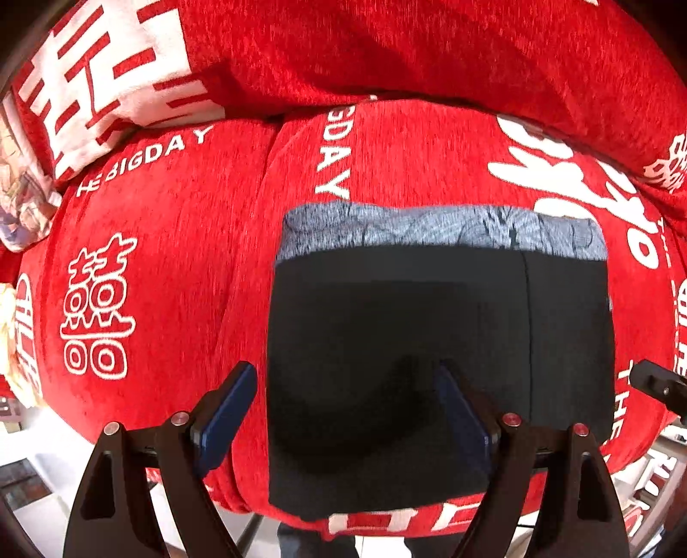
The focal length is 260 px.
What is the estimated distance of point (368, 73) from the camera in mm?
211

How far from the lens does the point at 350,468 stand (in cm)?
12.6

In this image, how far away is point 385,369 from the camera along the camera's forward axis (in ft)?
0.435

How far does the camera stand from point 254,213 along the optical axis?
0.827 feet

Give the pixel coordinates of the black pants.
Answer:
(430, 365)

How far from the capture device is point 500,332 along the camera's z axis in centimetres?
13.4

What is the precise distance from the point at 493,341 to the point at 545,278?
6.0 centimetres

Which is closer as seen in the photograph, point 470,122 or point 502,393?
point 502,393

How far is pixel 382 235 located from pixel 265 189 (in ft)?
0.562

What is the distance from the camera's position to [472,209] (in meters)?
0.144

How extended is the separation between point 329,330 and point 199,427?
8.5 centimetres

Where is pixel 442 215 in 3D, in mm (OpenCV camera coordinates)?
(57, -44, 143)

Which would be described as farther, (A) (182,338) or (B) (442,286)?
(A) (182,338)

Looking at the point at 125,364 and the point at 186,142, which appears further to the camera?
the point at 186,142

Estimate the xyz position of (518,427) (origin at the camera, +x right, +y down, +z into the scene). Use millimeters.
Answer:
(55, 43, 63)

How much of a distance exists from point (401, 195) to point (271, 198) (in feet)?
0.419

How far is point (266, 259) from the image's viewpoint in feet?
0.765

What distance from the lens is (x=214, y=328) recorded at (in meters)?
0.229
